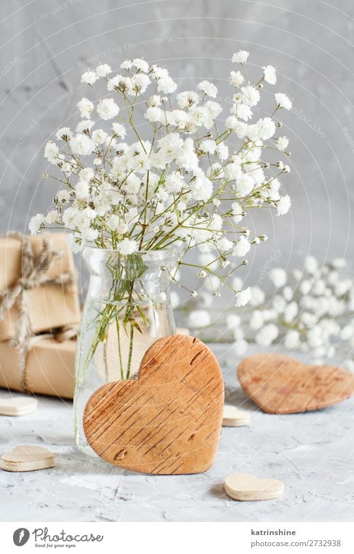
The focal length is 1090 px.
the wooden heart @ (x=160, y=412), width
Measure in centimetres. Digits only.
7.6
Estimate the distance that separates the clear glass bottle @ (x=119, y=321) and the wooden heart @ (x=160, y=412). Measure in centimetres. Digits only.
5.2
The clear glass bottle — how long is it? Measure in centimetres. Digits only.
10.4
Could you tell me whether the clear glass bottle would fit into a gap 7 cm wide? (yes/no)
yes
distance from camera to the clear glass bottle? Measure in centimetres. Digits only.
56.3
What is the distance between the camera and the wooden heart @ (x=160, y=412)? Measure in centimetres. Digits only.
55.2
